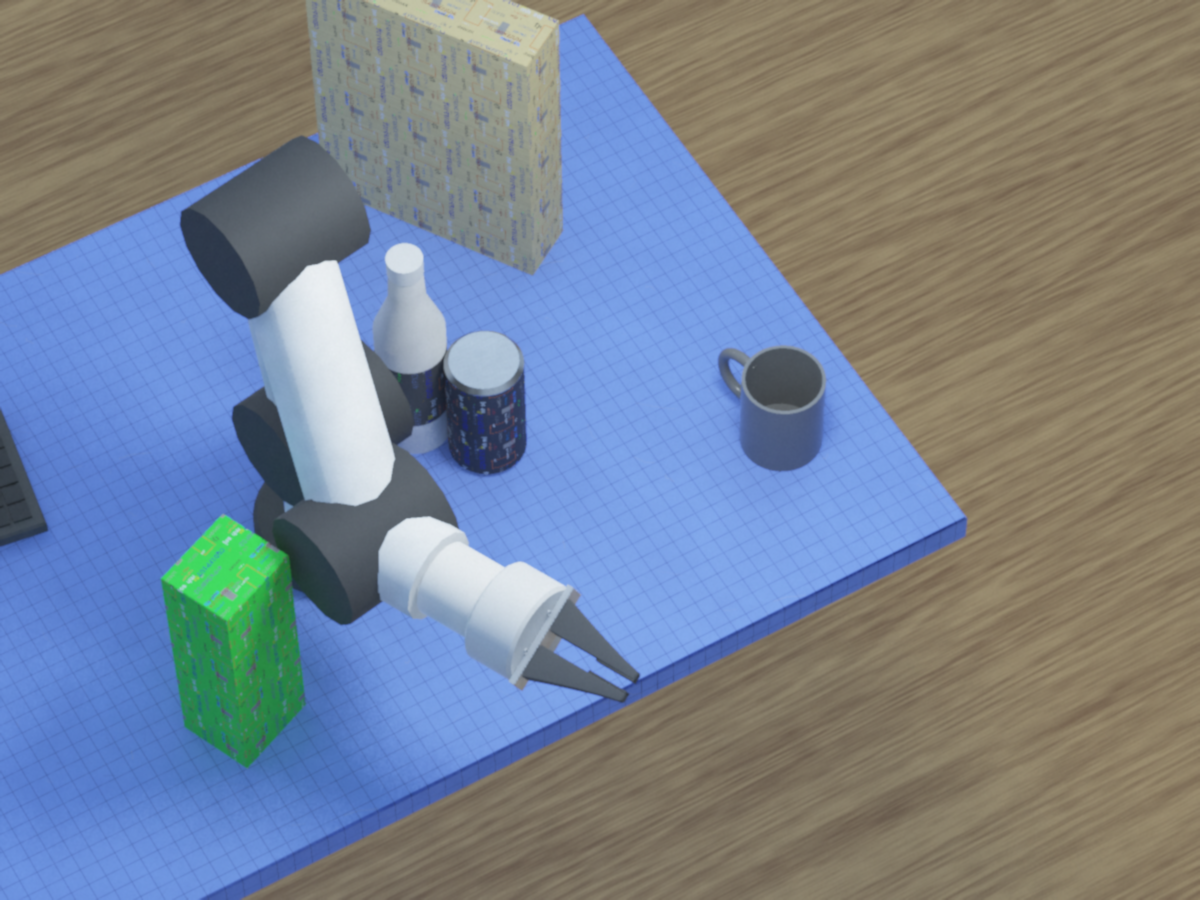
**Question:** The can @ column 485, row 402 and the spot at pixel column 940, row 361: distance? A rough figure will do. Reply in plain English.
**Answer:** The vector from the can @ column 485, row 402 to the spot at pixel column 940, row 361 has a length of 1.3 m.

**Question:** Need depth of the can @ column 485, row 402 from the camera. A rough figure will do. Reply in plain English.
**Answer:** Measured from the camera, the can @ column 485, row 402 is 3.5 m away.

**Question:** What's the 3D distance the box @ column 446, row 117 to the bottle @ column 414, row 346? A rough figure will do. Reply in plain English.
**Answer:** The estimated distance from the bottle @ column 414, row 346 to the box @ column 446, row 117 is 0.2 m.

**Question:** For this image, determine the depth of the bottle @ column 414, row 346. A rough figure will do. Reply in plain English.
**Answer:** The range from the camera to the bottle @ column 414, row 346 is 3.5 m.

